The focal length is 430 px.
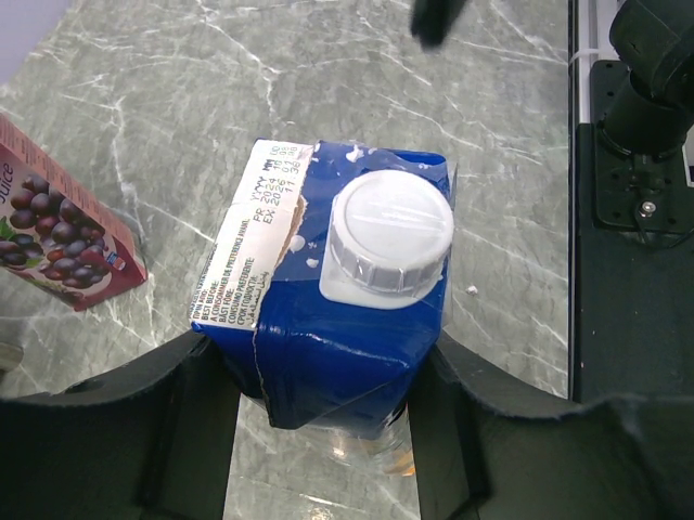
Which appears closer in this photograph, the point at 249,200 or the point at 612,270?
the point at 249,200

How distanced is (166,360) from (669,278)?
0.367 m

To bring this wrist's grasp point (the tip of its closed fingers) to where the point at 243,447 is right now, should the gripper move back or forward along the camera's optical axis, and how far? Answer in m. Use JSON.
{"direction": "forward", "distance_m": 0.160}

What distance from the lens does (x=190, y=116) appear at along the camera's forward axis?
485 millimetres

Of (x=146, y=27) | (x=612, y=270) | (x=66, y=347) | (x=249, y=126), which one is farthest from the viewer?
(x=146, y=27)

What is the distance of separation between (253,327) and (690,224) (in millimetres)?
381

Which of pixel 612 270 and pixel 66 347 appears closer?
pixel 612 270

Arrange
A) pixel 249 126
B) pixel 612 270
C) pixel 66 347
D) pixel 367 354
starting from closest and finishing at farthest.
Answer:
pixel 367 354, pixel 612 270, pixel 66 347, pixel 249 126

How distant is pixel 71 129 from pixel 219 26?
9.09 inches

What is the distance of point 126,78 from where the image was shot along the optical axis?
0.535 m

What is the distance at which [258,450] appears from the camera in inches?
12.10

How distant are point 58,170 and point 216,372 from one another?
28.4cm

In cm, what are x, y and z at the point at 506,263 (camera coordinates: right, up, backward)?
(13.3, -0.1, -34.9)

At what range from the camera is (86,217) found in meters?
0.319

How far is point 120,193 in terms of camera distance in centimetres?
44.3

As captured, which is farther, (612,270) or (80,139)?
(80,139)

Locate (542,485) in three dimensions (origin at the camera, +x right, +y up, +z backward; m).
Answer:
(0.023, -0.026, -0.050)

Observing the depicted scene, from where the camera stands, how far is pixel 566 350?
31.1 cm

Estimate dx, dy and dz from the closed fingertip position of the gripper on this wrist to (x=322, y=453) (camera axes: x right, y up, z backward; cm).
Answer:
(-1.0, -11.8, -15.1)

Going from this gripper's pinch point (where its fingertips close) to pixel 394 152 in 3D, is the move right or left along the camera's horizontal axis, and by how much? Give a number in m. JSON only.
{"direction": "right", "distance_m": 0.020}

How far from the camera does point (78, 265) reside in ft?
1.079

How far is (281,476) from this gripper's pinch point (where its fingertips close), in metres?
0.203

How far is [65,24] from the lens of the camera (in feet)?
2.015

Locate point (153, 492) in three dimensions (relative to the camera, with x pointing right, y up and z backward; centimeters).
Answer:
(-3.4, -4.1, -7.4)

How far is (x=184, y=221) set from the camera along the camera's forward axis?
1.358 ft

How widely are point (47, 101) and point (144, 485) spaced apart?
2.065 ft

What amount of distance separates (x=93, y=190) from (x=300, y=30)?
0.314 m
